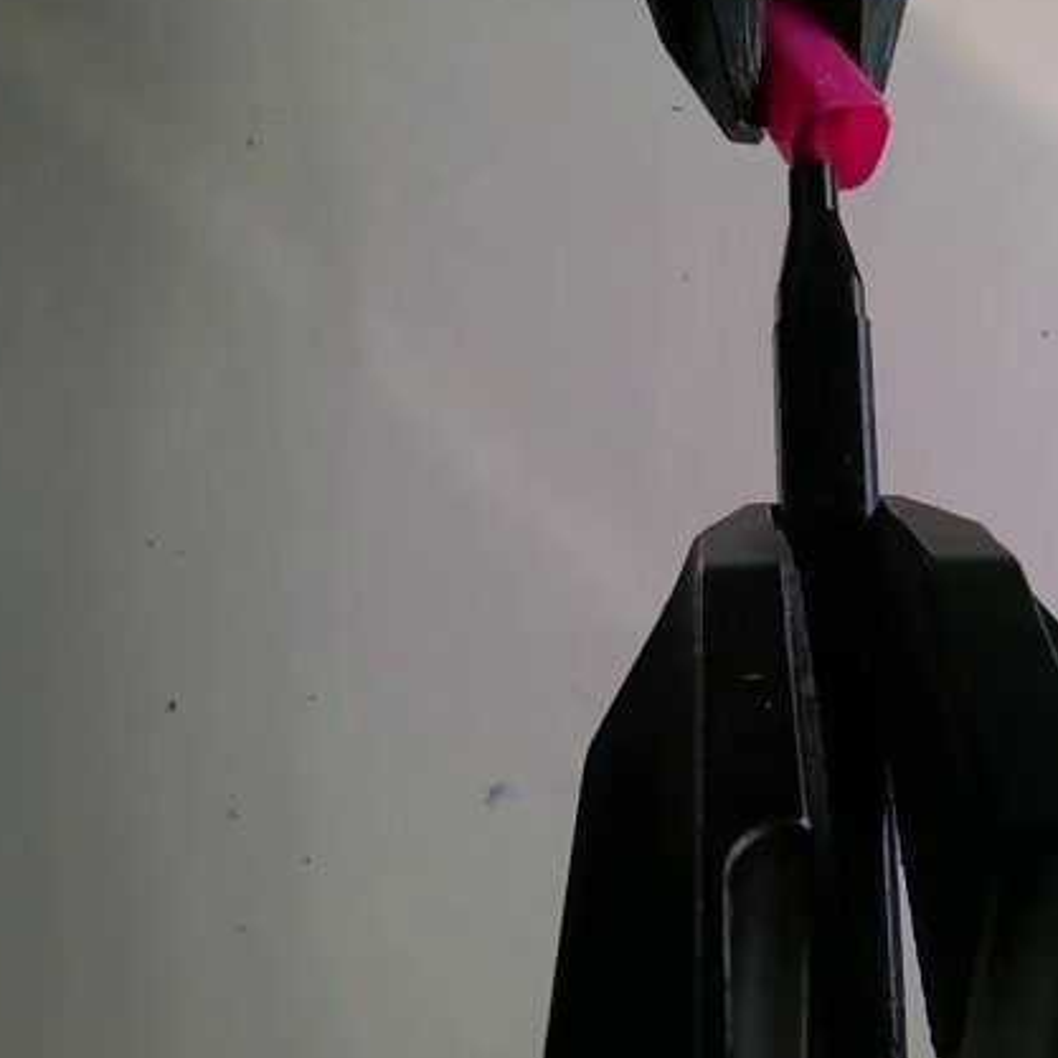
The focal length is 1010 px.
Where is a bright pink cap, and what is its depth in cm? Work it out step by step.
Pixel: (825, 107)
Opposite edges: (769, 119), (845, 55)
Span in the image = √((845 - 769)² + (119 - 55)²) = 99 px
Physical span ≈ 1.0 cm
Depth = focal length · physical span / span in the image = 1010 · 1.0 / 99 = 10.2 cm
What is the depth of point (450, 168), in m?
0.22
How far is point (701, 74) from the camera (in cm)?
11.3
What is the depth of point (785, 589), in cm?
7.8
